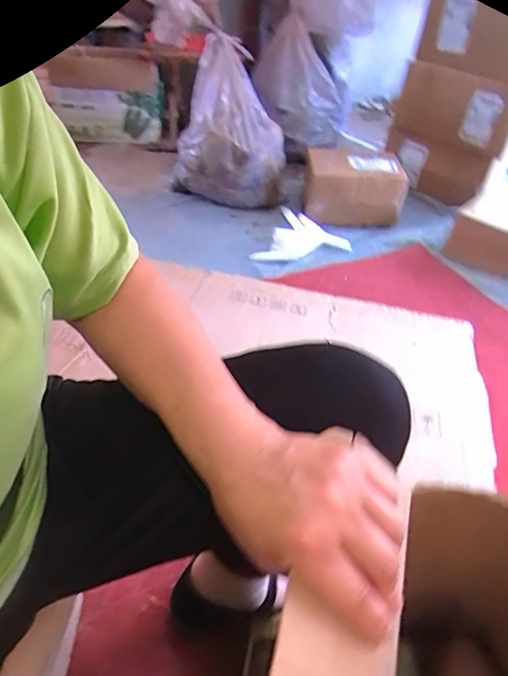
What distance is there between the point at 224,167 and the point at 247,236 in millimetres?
197

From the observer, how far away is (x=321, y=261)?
135.2cm

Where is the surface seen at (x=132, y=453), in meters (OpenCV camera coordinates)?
(-0.124, 0.118, 0.504)

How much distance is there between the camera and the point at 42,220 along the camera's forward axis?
0.30 metres

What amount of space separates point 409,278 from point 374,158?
0.46 m

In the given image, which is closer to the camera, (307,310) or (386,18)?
(307,310)

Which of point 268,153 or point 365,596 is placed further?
point 268,153

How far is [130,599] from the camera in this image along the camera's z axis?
649 mm

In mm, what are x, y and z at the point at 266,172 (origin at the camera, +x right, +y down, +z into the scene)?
(36, -472, 1411)

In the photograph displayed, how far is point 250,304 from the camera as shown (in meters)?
1.12

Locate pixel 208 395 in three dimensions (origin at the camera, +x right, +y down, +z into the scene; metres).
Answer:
(-0.029, 0.037, 0.323)

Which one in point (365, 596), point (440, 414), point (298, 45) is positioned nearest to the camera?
point (365, 596)

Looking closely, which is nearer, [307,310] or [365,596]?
[365,596]

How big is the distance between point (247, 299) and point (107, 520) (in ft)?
2.31

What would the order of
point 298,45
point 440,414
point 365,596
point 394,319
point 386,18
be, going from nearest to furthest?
point 365,596 → point 440,414 → point 394,319 → point 298,45 → point 386,18

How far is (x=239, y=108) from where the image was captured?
1.30 m

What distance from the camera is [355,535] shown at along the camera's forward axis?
25.4 cm

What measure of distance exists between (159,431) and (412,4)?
2503 mm

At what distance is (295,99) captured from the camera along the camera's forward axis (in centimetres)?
167.8

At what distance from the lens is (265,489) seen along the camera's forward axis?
26.6 centimetres

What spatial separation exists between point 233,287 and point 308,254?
0.986ft

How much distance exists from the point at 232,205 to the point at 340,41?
0.83 metres

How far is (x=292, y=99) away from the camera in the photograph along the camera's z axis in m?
1.69
